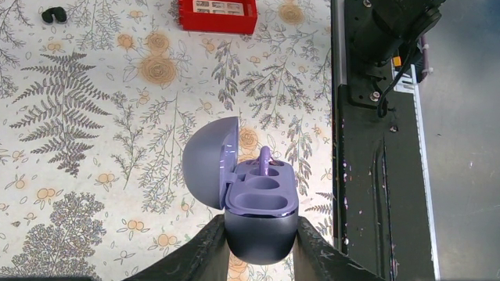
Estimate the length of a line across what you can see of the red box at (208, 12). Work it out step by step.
True size ≈ 10.1 cm
Edges: (179, 12), (257, 12)
Size in pixels = 257 − 179 = 78 px
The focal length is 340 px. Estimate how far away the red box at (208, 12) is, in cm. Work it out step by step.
Distance = focal length × true size ÷ size in pixels = 340 × 10.1 ÷ 78 = 44.0 cm
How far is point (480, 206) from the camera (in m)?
0.473
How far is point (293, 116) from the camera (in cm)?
44.7
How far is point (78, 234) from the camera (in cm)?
34.3
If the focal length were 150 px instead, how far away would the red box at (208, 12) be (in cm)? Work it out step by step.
Distance = focal length × true size ÷ size in pixels = 150 × 10.1 ÷ 78 = 19.4 cm
